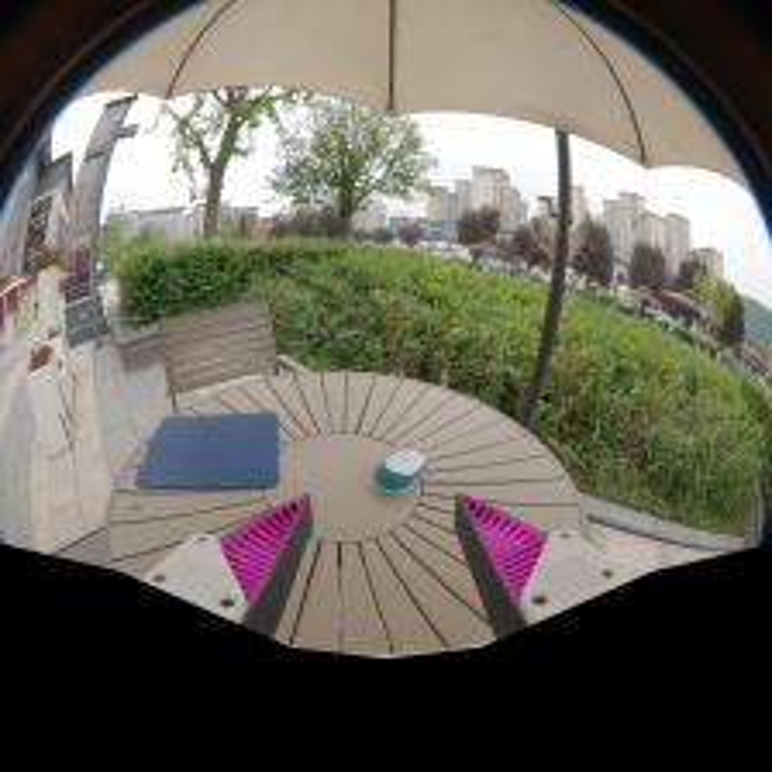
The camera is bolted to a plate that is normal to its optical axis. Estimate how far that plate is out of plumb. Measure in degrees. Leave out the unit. 26
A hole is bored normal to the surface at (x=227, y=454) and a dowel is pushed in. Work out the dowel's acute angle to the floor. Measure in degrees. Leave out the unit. 89
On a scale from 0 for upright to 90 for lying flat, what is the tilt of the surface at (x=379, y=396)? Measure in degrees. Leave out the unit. 90
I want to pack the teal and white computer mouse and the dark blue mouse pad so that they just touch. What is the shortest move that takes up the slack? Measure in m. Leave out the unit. 0.15
